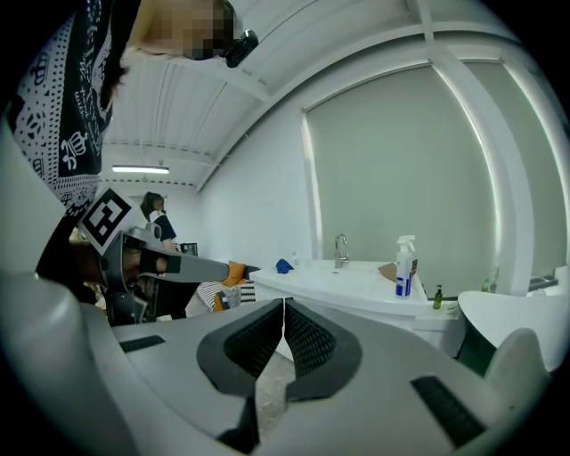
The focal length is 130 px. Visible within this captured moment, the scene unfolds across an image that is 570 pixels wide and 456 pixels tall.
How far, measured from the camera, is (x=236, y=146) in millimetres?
2109

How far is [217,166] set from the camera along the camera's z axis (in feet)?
8.706

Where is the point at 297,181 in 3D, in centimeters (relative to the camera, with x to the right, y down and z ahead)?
(12.8, -51.0, 125.8)

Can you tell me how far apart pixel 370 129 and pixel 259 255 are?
181.9cm

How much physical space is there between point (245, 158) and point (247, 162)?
0.413ft

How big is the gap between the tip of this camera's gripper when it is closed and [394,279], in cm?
78.4

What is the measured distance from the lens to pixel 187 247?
3.002 metres

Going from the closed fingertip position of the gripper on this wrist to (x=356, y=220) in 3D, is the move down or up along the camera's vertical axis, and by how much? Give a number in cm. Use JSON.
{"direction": "up", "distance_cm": 16.1}

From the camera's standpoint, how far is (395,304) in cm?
35.4

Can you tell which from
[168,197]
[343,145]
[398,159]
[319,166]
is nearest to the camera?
[398,159]

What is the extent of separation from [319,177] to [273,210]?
1.992 feet

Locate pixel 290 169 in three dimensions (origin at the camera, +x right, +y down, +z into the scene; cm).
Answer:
(6.1, -66.2, 131.3)

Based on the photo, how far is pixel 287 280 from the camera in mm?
849

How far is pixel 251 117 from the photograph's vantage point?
150.7 cm

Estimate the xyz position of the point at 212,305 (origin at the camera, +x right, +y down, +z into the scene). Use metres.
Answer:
(-0.778, 0.783, 1.229)

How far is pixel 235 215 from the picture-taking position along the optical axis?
211.2 centimetres

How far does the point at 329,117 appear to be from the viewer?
1125 mm

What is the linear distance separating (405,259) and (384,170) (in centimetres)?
84.5

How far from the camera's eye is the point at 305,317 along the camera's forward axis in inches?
3.19

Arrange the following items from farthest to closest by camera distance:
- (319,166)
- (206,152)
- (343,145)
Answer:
(206,152), (319,166), (343,145)

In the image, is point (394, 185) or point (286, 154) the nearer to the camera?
point (394, 185)

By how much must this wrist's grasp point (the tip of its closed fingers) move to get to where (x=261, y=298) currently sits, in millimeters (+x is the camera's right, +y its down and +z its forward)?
(-169, 439, 827)

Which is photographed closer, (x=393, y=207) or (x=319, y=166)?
(x=393, y=207)

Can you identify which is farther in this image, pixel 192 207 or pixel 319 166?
pixel 192 207

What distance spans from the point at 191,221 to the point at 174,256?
4351mm

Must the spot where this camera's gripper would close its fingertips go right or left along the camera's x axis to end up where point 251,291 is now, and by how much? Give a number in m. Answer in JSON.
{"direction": "left", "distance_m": 0.339}

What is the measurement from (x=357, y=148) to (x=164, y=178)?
4465 millimetres
